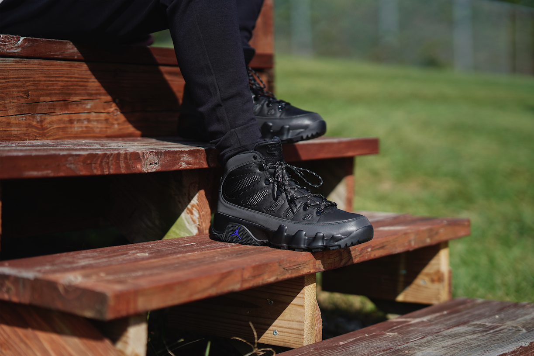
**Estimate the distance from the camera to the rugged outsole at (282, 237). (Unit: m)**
1.35 m.

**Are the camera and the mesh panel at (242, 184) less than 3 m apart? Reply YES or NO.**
YES.

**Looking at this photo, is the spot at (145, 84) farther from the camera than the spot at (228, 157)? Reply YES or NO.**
YES.

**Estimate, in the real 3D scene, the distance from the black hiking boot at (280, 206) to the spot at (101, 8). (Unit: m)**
0.57 m.

